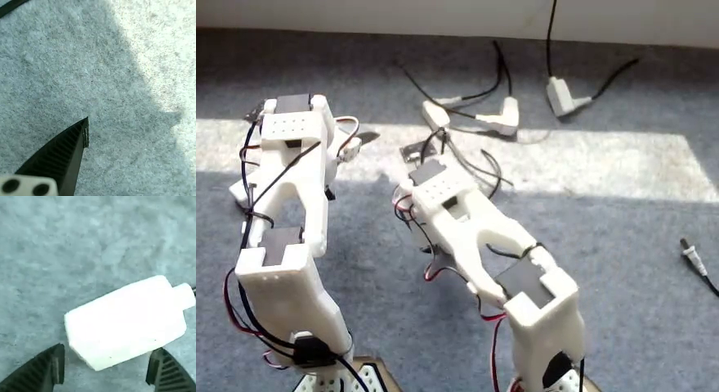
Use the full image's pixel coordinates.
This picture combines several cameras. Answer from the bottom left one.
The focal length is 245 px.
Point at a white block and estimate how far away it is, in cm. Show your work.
Position in the image: (126, 322)
Opposite edges: (119, 289), (144, 352)
Span in the image = sqrt((144 - 119)**2 + (352 - 289)**2) = 68 px
Physical span ~ 3.2 cm
Distance from the camera = focal length * physical span / span in the image = 245 * 3.2 / 68 = 11.5 cm
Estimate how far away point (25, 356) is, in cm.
14.0
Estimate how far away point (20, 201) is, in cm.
9.8
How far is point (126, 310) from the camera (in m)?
0.106
